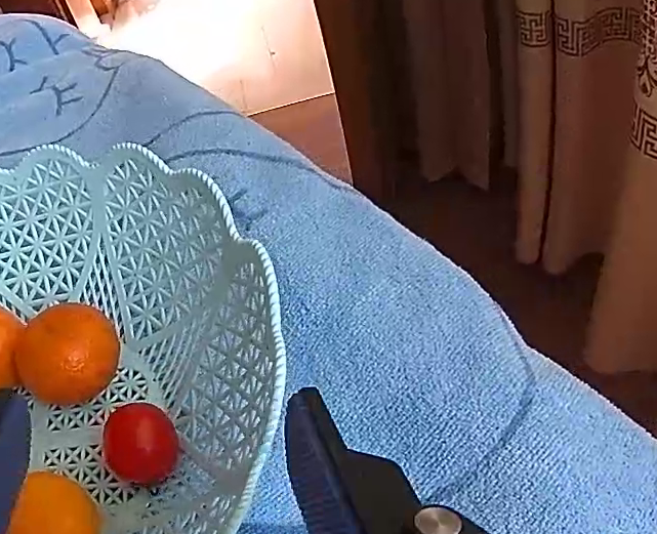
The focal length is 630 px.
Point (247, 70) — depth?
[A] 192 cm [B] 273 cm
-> A
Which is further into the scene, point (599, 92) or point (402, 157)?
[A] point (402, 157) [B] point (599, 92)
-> A
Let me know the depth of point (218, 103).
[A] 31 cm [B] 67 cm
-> A
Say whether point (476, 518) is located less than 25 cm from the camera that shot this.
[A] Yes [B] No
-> A
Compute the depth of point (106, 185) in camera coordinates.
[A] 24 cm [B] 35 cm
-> A
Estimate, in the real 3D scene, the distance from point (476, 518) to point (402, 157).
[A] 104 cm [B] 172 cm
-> A
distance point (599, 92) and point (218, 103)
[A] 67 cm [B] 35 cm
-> A
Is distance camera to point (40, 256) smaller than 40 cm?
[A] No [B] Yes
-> B
